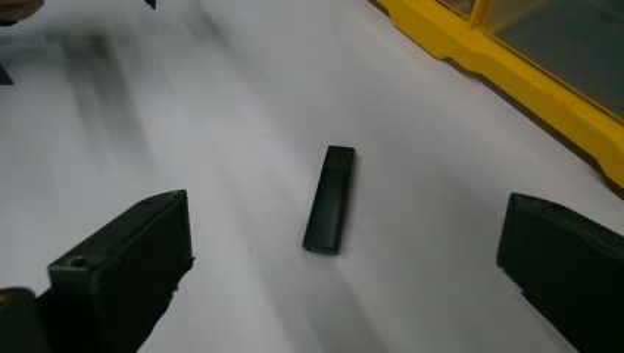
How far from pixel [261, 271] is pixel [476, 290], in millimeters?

102 mm

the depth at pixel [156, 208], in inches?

2.9 in

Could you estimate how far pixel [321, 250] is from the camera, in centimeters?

15.7 cm

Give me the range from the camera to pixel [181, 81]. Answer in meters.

0.245 m

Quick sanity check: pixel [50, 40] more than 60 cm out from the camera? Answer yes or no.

no

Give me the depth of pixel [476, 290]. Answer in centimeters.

14.5 cm

